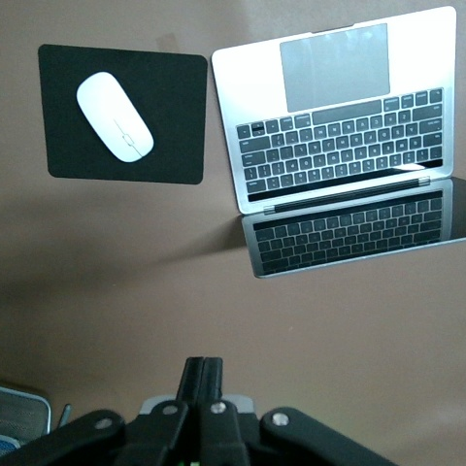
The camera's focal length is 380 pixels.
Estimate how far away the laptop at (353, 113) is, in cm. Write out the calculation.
Real span ≈ 30.2 cm
Opposite edges: (226, 138), (454, 95)
Apparent span = √((454 − 226)² + (138 − 95)²) = 232 px
Distance from the camera = focal length × real span / apparent span = 380 × 30.2 / 232 = 49.5 cm
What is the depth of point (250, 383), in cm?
61.7
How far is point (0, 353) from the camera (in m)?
0.576
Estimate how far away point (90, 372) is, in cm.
59.5
